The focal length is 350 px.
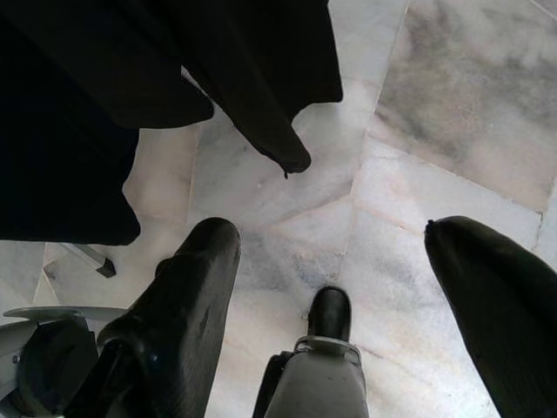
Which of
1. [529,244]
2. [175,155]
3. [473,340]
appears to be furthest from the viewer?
[175,155]

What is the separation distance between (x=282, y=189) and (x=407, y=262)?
0.258m

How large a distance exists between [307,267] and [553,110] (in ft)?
1.651

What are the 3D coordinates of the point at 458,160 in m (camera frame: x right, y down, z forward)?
(0.316, -0.084, 0.613)

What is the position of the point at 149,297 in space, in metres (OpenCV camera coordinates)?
(-0.023, 0.016, 0.063)

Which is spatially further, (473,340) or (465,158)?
(465,158)

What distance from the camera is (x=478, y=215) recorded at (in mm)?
599

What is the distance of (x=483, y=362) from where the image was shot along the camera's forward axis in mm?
79

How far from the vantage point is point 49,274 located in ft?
2.399

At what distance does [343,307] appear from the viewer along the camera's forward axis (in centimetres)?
59.7

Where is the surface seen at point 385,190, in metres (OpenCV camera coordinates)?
(0.191, -0.032, 0.627)

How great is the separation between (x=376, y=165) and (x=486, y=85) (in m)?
0.238

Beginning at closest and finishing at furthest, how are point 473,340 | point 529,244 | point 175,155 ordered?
point 473,340 → point 529,244 → point 175,155

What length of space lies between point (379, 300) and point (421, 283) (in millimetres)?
78

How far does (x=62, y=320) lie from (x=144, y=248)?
1.136 ft

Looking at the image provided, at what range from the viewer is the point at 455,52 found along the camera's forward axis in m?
0.629

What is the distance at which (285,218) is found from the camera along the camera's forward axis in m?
0.652

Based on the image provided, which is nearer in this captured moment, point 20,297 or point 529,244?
point 529,244

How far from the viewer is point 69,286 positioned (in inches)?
28.35

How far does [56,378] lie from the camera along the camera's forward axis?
321mm

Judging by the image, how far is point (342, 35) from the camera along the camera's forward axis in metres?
0.665

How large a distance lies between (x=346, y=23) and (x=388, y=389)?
668mm

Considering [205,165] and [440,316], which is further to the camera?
[205,165]
